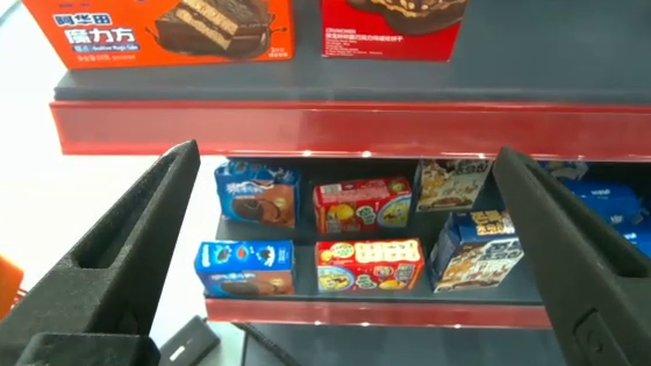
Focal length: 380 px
1. quick check: pixel <136, 56> or pixel <9, 284> closer to cam? Tell me briefly.
Pixel <136, 56>.
2. How far does pixel <9, 284> sit from pixel <379, 126>? Tell me briefly.
365mm or so.
3. Range to pixel <316, 143>? Tell me briefly.
Close to 270mm.
4. What margin of depth does pixel <430, 307> have over pixel <379, 126>? Tell me briefly.
Estimated 317mm.
5. which is deeper pixel <406, 253> or pixel <202, 20>
Tell me briefly.
Pixel <406, 253>, by depth.
6. What distance is there between pixel <430, 307> and pixel <316, 143>? Tell me briefly.
Just about 413mm.
